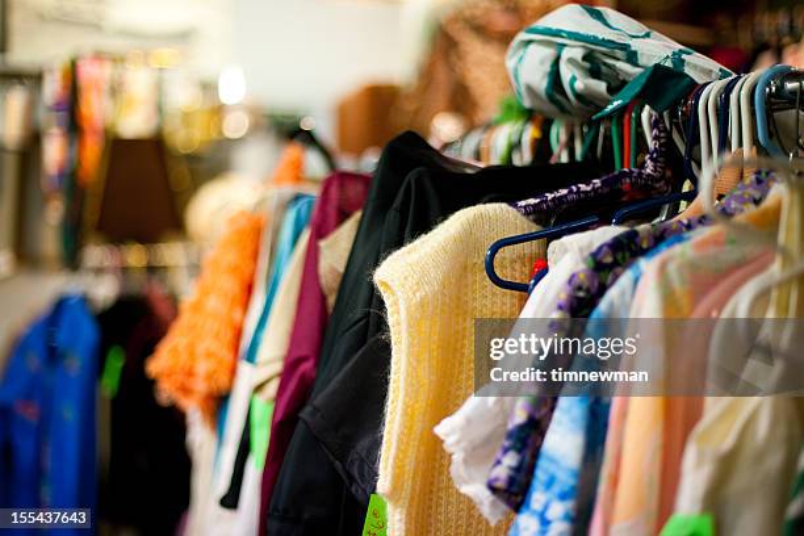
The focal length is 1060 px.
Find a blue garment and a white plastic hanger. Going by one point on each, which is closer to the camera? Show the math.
Blue garment: pixel (275, 277), depth ≈ 179.5 cm
White plastic hanger: pixel (704, 130), depth ≈ 127.4 cm
Compare the depths: 127.4 < 179.5
Closer: white plastic hanger
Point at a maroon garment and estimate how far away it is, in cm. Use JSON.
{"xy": [309, 322], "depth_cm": 157.8}
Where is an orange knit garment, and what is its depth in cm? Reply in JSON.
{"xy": [209, 322], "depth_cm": 190.0}
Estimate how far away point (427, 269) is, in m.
1.277
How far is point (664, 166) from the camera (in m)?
1.363
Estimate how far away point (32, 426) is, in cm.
239.2
